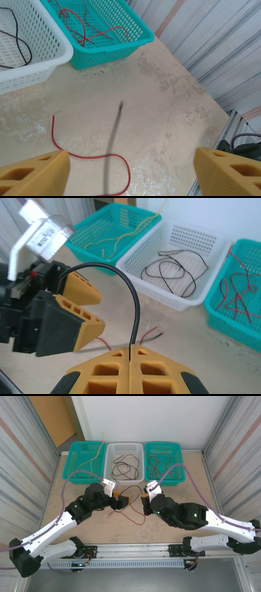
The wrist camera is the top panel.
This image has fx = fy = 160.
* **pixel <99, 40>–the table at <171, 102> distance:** 0.305 metres.
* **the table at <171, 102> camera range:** 0.510 metres.
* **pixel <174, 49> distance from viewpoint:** 0.736 metres.
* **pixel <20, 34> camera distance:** 0.379 metres.
